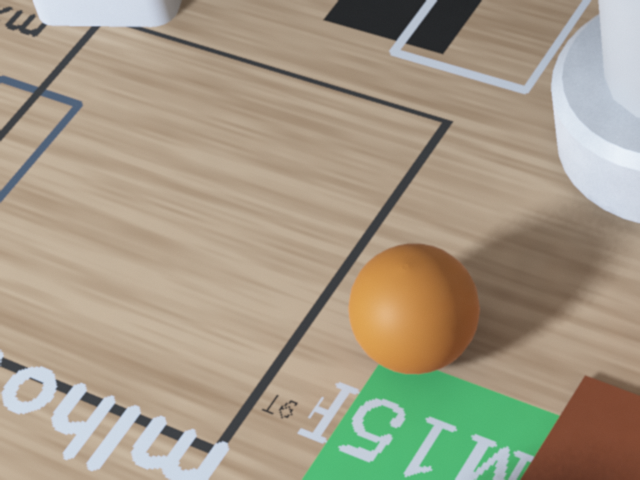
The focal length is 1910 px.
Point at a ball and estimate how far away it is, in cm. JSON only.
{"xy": [414, 308], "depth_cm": 60.5}
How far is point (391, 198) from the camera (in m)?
0.689
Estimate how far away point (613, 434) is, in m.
0.603
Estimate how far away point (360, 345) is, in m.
0.626
